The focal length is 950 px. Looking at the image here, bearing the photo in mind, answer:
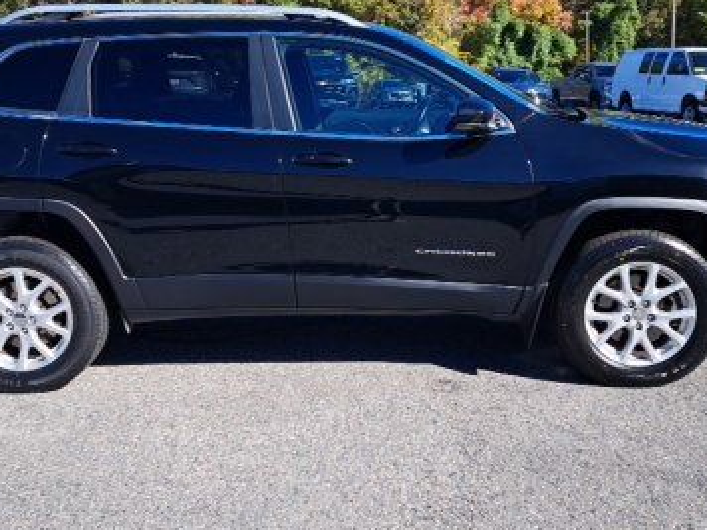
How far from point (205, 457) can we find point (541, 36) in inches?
2009

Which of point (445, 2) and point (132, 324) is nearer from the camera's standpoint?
point (132, 324)

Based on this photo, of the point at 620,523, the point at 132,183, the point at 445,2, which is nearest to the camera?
the point at 620,523

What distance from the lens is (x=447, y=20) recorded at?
52.7m

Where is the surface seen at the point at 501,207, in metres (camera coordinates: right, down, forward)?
(0.68, -0.27, 4.38)

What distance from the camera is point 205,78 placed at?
14.8 ft

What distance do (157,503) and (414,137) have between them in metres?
2.01

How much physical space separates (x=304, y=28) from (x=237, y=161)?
0.74 metres

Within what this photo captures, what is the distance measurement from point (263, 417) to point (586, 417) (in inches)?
55.7

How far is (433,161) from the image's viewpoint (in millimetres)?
4379

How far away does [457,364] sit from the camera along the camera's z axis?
494 centimetres

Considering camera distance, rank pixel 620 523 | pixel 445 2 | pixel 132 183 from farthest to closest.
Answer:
pixel 445 2, pixel 132 183, pixel 620 523

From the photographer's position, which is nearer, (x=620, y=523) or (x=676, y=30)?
(x=620, y=523)

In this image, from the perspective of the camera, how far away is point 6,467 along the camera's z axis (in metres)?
3.72

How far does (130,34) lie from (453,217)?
1784mm

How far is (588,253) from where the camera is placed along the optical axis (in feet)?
14.6

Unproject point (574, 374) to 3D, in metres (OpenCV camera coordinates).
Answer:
(1.10, 0.54, 4.76)

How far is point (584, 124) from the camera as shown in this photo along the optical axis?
14.8ft

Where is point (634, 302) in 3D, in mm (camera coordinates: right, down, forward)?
(1326, 176, 4502)

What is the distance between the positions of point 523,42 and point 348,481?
169 feet

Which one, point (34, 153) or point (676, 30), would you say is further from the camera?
point (676, 30)

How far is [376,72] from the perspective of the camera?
453 cm

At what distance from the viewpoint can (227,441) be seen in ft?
13.0
